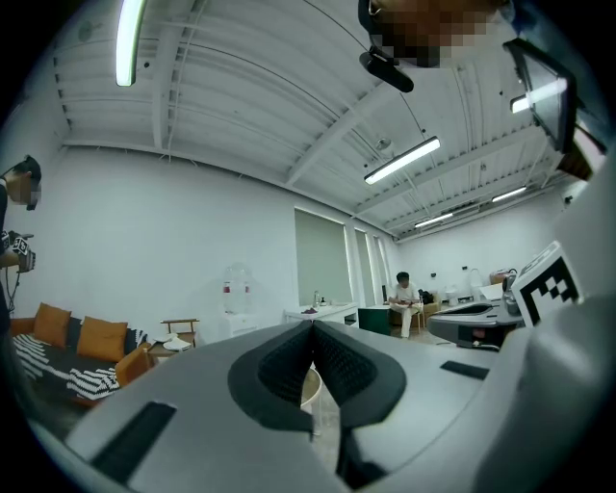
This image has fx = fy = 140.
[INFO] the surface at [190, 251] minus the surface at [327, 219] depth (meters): -1.6
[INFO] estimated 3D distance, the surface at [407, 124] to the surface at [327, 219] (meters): 2.1
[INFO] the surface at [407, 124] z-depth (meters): 1.3
